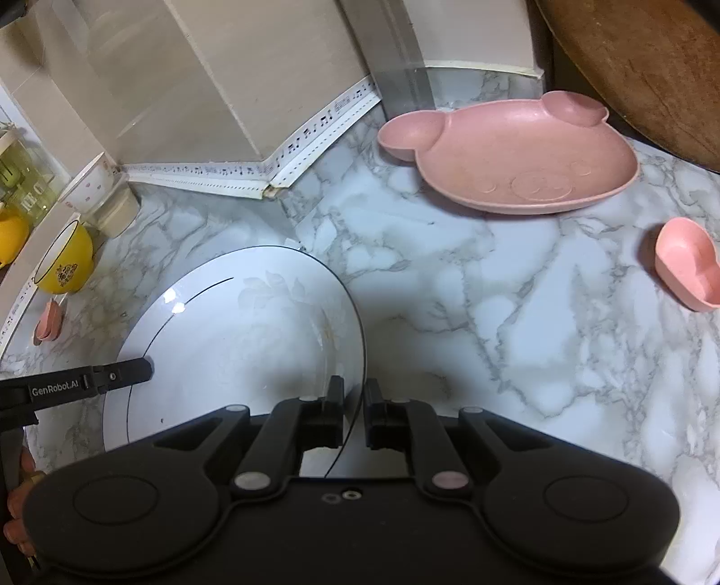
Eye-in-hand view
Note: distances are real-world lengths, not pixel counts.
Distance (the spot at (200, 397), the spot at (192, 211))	26.6 centimetres
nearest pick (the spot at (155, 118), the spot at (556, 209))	the spot at (556, 209)
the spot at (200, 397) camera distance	19.3 centimetres
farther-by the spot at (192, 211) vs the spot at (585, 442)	23.6 centimetres
